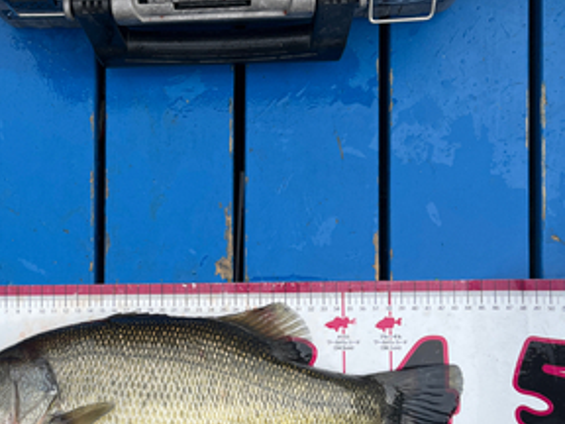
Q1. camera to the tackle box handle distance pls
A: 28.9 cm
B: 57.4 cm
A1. B: 57.4 cm

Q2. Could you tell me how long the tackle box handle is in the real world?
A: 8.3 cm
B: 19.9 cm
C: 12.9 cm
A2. B: 19.9 cm

